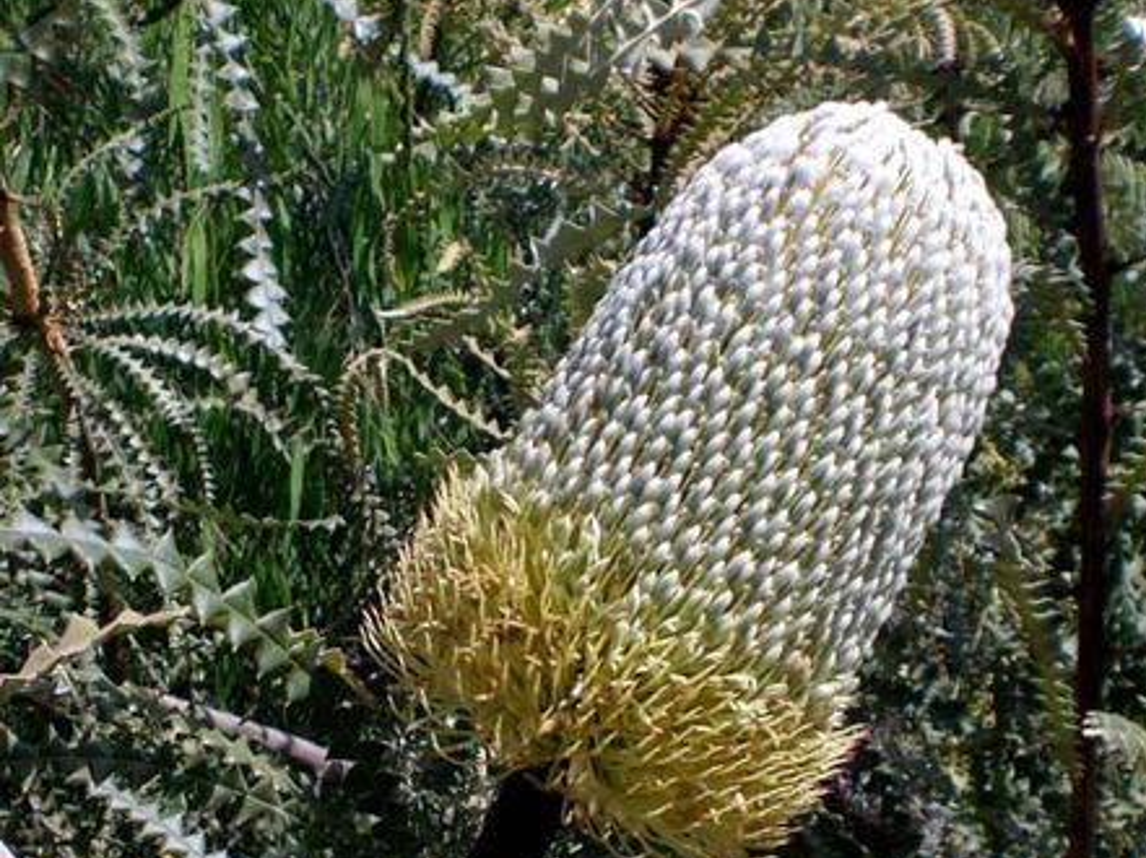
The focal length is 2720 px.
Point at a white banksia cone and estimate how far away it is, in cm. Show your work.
Location: (715, 490)
Edges: (549, 786), (923, 136)
Span in the image = sqrt((923 - 549)**2 + (786 - 136)**2) = 750 px
Actual span ~ 13.1 cm
Distance = focal length * actual span / span in the image = 2720 * 13.1 / 750 = 47.5 cm
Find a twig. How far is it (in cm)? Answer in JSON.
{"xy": [1092, 448], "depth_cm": 61.9}
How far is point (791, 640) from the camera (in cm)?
47.8
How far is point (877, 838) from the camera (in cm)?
72.4
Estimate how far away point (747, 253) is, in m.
0.472
